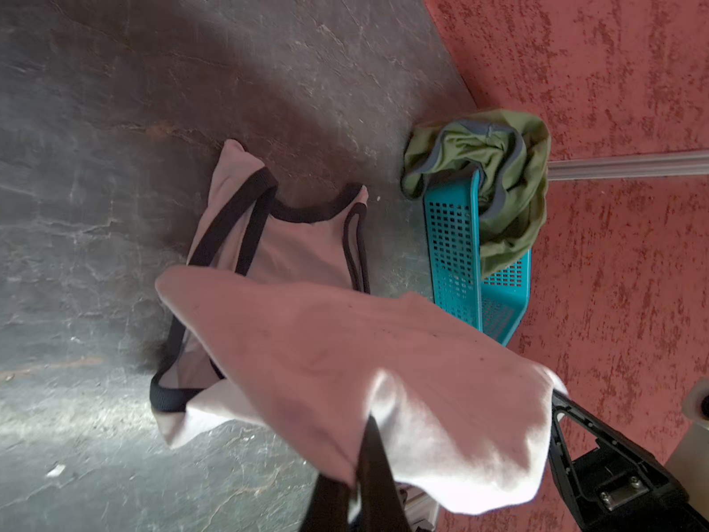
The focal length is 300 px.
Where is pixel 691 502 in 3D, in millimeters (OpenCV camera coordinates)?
(224, 147, 200)

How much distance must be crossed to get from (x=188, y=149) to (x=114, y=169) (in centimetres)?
5.5

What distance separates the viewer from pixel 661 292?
0.585m

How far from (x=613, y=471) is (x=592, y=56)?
21.42 inches

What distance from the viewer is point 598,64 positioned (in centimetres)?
47.6

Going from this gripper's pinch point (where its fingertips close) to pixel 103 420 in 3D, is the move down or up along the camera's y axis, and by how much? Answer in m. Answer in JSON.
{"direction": "down", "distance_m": 0.062}

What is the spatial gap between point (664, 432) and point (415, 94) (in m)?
0.702

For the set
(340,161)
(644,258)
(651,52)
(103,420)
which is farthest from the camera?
(644,258)

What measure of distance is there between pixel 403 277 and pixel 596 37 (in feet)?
1.433

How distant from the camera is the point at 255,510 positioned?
346mm

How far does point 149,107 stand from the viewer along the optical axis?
0.225m

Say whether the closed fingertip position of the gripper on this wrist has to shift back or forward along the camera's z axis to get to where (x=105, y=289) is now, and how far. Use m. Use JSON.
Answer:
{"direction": "forward", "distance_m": 0.127}

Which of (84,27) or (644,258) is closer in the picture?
(84,27)

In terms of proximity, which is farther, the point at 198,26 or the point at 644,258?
the point at 644,258

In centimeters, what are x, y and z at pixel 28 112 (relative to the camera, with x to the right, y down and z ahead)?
(-20.2, -8.9, 18.3)

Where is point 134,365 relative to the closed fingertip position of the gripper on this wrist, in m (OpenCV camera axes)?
(-0.177, 0.025, 0.147)

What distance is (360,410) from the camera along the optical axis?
0.091m

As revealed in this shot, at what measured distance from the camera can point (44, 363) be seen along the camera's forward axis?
7.99 inches

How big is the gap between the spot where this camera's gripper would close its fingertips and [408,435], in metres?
0.023

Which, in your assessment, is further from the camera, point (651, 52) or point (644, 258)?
point (644, 258)

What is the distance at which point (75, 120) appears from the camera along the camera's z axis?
198 mm

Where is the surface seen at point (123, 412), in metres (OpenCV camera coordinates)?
(-0.186, 0.110, 0.240)

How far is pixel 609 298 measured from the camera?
2.081 feet

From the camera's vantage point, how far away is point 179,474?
0.278m

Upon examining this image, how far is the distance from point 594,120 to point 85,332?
2.714 ft

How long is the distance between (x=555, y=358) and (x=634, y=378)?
0.429 ft

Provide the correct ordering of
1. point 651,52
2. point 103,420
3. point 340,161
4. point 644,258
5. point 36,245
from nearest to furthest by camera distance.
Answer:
point 36,245, point 103,420, point 340,161, point 651,52, point 644,258
